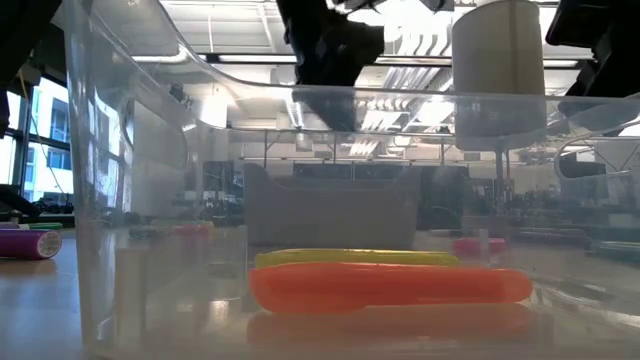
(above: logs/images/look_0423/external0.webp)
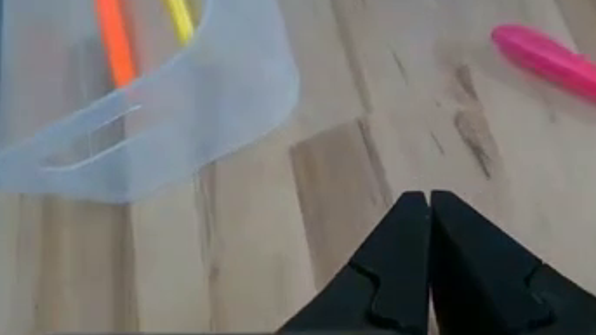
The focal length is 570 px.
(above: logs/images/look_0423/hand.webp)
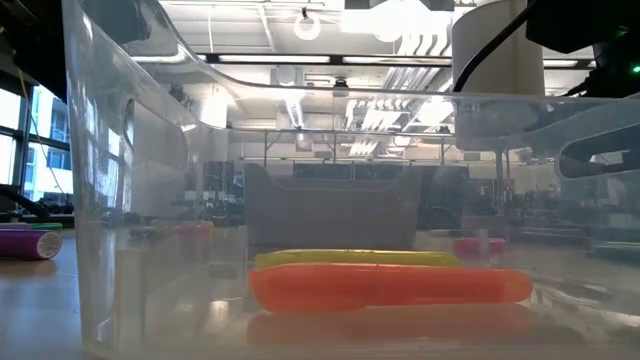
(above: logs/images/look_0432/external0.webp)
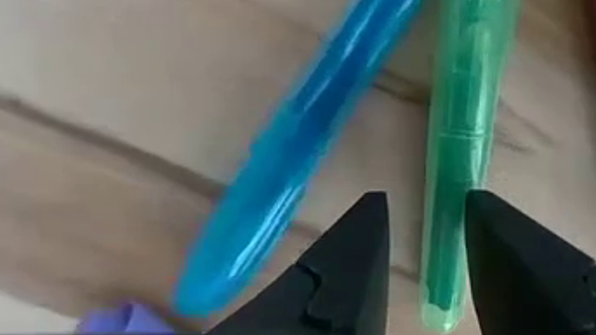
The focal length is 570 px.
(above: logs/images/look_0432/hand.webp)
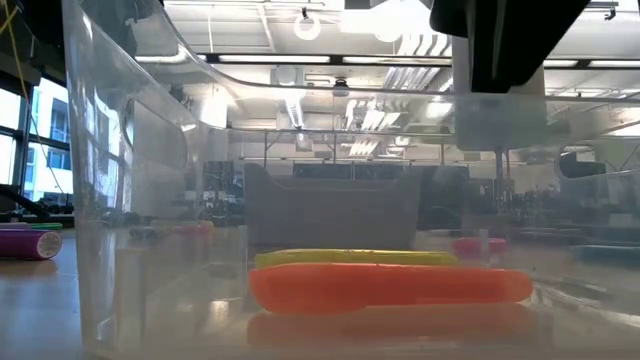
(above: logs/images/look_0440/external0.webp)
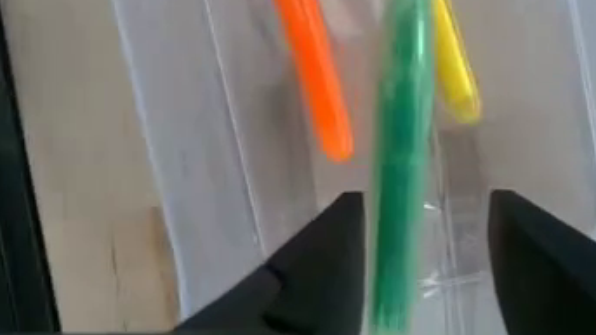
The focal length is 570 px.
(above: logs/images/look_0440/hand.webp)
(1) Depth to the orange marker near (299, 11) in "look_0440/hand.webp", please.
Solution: 17.1 cm.
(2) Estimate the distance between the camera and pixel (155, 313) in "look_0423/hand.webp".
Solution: 27.1 cm.
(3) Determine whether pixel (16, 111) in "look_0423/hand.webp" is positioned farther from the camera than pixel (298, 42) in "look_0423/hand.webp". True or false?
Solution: True.
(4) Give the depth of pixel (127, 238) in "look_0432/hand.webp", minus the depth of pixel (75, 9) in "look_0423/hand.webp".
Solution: -23.7 cm.
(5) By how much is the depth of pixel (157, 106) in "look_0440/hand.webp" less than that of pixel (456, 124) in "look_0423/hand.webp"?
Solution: 3.4 cm.
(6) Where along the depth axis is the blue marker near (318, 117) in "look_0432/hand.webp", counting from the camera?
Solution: 10.7 cm.
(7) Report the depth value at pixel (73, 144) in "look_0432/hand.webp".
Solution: 11.5 cm.
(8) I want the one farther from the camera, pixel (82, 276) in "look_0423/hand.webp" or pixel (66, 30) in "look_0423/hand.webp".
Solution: Pixel (66, 30) in "look_0423/hand.webp".
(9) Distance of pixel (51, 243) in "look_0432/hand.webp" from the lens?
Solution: 12.6 cm.
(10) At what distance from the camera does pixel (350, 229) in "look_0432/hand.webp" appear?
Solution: 8.7 cm.
